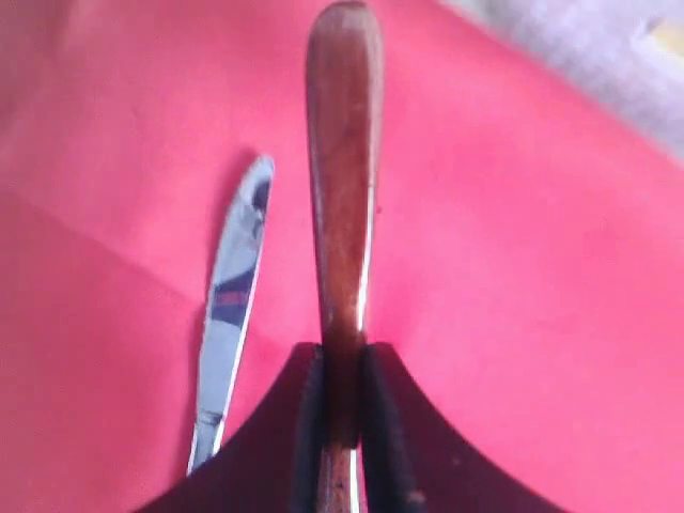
How far does the point at x=424, y=269 lie from the point of view of this shot? Measure in m.
Around 0.207 m.
Which is nearer in depth, the point at x=481, y=248 or the point at x=326, y=449?
The point at x=326, y=449.
For the log: distance between the point at x=420, y=464 and the point at x=565, y=189? Measure in m.
Around 0.162 m.
The point at x=481, y=248 is how far from the point at x=326, y=449? Measure in m.
Around 0.120 m.
The point at x=420, y=464 — depth? Measure in m.
Around 0.071 m.
From where this photo was taken, how far away is the point at x=565, y=189? Measure in m.
Around 0.206 m.
